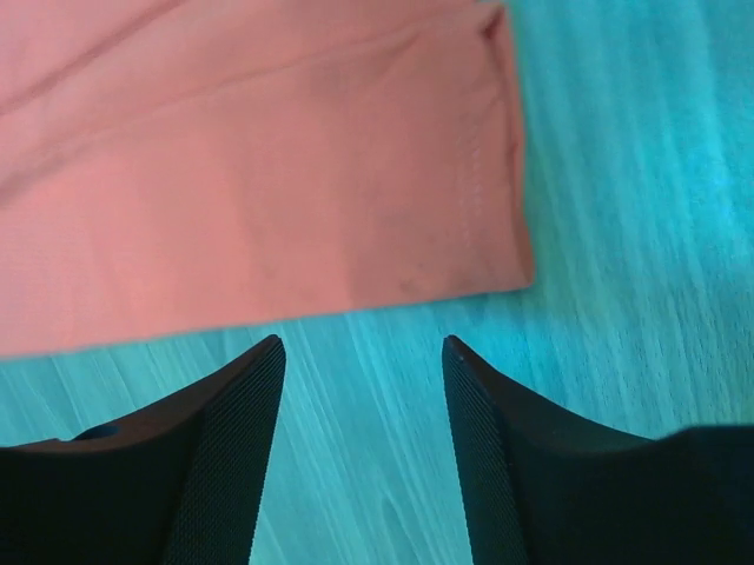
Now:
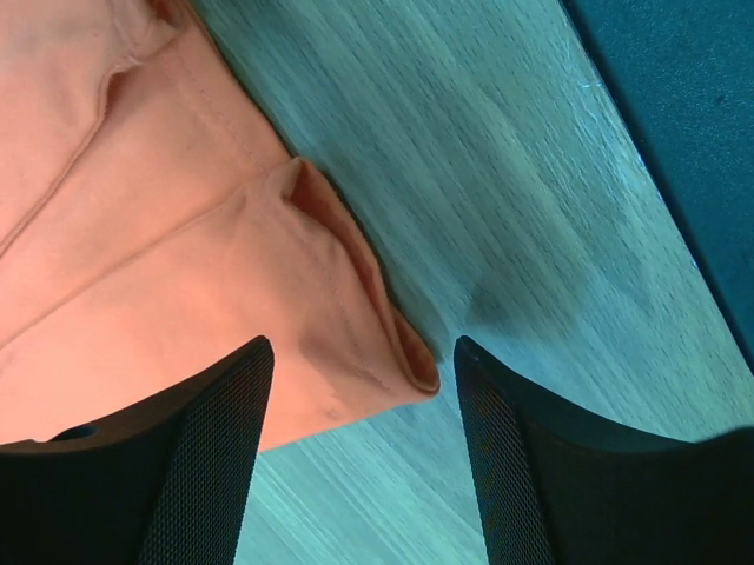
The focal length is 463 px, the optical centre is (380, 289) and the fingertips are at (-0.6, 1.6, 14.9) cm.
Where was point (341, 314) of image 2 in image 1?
[471, 178]
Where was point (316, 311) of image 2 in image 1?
[443, 170]
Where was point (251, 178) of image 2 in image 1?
[433, 15]
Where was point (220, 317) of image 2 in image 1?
[332, 156]
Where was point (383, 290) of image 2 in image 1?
[522, 161]
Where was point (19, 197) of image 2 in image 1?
out of view
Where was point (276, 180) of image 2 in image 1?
[461, 24]
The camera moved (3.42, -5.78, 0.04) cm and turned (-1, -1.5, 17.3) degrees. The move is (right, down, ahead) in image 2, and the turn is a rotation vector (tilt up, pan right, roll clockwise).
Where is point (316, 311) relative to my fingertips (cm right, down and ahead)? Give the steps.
In image 1: (443, 170)
Lens distortion: small
Corrected for the turn = (443, 170) rotated by (1, 1.5, -17.3) degrees = (416, 146)
Disparity in y = 146 − 311 = -165 px
Pixels from centre = 146 − 289 = -143 px
Depth = (focal length × move down − pixels from centre × move ahead) ÷ disparity = (463 × (-5.78) − (-143) × 0.04) ÷ (-165) = (-2676.14 − (-5.72)) ÷ (-165) = -2670.42 ÷ (-165) = 16.2 cm
Right of the camera = (x − centre x) × depth ÷ focal length = (316 − 380) × 16.2 ÷ 463 = -2.2 cm
Down from the camera = (y − centre y) × depth ÷ focal length = (311 − 289) × 16.2 ÷ 463 = 0.8 cm
Offset = (right, down, depth) − fingertips = (-2.2, 0.8, 16.2) − (-0.6, 1.6, 14.9) = (-1.6, -0.8, 1.3) cm
If I closed now, would that point be between the fingertips? maybe
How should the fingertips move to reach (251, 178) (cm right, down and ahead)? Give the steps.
In image 1: (433, 15)
Lens distortion: small
Corrected for the turn = (433, 15) rotated by (1, 1.5, -17.3) degrees = (360, -1)
Disparity in y = -1 − 178 = -179 px
Pixels from centre = -1 − 289 = -290 px
Depth = (focal length × move down − pixels from centre × move ahead) ÷ disparity = (463 × (-5.78) − (-290) × 0.04) ÷ (-179) = (-2676.14 − (-11.6)) ÷ (-179) = -2664.54 ÷ (-179) = 14.9 cm
Right of the camera = (x − centre x) × depth ÷ focal length = (251 − 380) × 14.9 ÷ 463 = -4.2 cm
Down from the camera = (y − centre y) × depth ÷ focal length = (178 − 289) × 14.9 ÷ 463 = -3.6 cm
Offset = (right, down, depth) − fingertips = (-4.2, -3.6, 14.9) − (-0.6, 1.6, 14.9) = (-3.6, -5.2, 0.0) cm
If I closed now, would that point be between the fingertips? no
